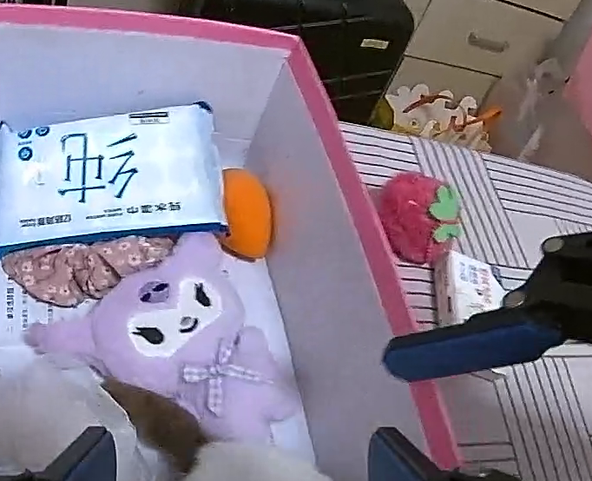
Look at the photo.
Prompt: Distance of the point at (581, 163) relative to the point at (549, 76)? Answer in inches. No need to be exact. Reply in plain English.
Response: A string stretched from the point at (549, 76) to the point at (581, 163) would measure 8 in.

Prompt: The point at (148, 407) from the point at (75, 429), distance? Answer in inches. No need to be exact. Reply in plain English.
Response: The 3D distance between the point at (148, 407) and the point at (75, 429) comes to 2 in.

Prompt: How far off is the point at (134, 398) from whoever took this picture? Answer in inches. No need to be exact. Reply in plain English.
Response: The depth of the point at (134, 398) is 10 in.

Prompt: Which is farther out, the point at (75, 429) or the point at (444, 65)? Reply in plain English.
Response: As for the point at (75, 429) and the point at (444, 65), the farther away is the point at (444, 65).

Prompt: From this vantage point, how far off is the point at (581, 163)? Answer in inches. No need to be exact. Reply in plain English.
Response: Looking through the camera, the point at (581, 163) is about 49 in away.

Prompt: The point at (549, 76) and the point at (148, 407): which one is nearer to the camera? Reply in plain English.
Response: Between the point at (549, 76) and the point at (148, 407), the one that comes first in depth is the point at (148, 407).

Prompt: How far does the point at (287, 189) lie from the point of view of this shot? Answer in inches. No need to be exact. Reply in plain English.
Response: The point at (287, 189) appears at a camera distance of 14 in.

Prompt: Could you tell me how far apart the point at (287, 189) and the point at (134, 398) really are? Answer in inches. No need to be exact. Reply in plain English.
Response: Measured in 3D, the distance from the point at (287, 189) to the point at (134, 398) is 6 in.

